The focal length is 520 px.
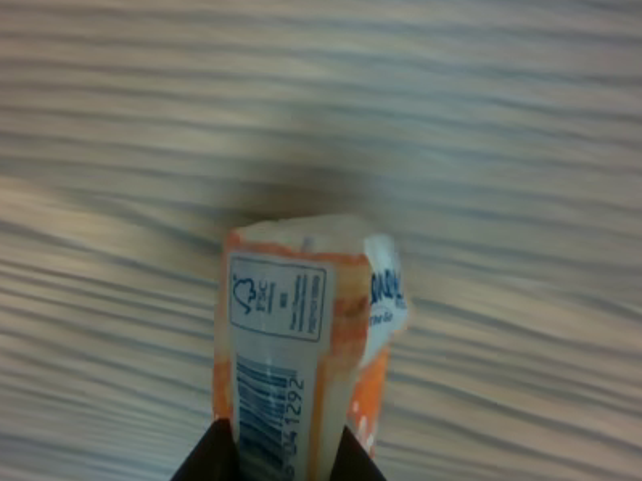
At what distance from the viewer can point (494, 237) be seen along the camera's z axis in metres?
0.143

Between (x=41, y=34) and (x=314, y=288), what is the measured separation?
0.373 feet

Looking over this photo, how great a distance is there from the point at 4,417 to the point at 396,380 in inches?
4.50

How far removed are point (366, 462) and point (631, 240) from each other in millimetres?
108

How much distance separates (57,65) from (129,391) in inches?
3.66

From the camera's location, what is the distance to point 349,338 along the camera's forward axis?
0.271 feet

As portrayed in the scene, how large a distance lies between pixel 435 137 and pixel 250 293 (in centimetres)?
7.9

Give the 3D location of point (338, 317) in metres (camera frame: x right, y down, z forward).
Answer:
(0.003, 0.012, 0.082)

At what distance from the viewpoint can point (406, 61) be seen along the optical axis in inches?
5.51

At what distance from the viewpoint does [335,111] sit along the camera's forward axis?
140mm

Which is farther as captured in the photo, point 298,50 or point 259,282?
point 298,50

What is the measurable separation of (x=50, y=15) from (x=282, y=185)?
0.256ft

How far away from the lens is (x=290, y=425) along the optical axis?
81 mm

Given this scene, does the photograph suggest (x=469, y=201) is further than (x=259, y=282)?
Yes

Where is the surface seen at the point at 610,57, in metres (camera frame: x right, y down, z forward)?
(0.074, -0.047, 0.141)

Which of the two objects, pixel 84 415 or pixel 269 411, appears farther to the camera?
pixel 84 415

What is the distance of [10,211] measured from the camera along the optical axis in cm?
14.1

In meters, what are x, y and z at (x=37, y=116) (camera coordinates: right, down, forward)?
(-0.078, -0.034, 0.139)

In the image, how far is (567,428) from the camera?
0.481 feet

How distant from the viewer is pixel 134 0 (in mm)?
138

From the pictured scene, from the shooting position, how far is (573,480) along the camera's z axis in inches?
5.81
